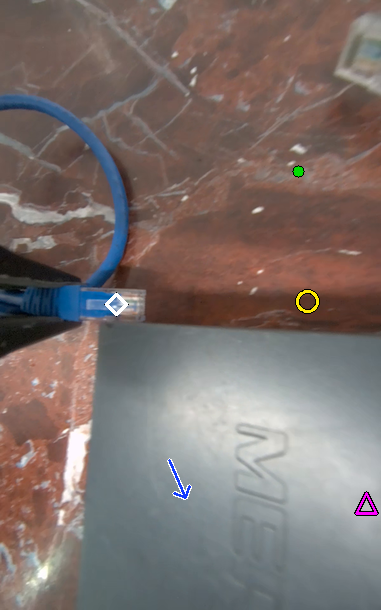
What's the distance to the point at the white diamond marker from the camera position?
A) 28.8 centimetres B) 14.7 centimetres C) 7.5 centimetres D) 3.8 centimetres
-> C)
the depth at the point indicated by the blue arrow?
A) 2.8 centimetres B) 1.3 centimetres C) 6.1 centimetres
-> C)
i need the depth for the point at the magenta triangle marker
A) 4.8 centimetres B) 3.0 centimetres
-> A)
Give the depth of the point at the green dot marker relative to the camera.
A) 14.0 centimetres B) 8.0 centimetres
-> B)
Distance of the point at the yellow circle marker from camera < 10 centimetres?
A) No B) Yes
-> B)
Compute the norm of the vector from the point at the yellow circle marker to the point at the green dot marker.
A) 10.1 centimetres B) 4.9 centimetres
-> B)
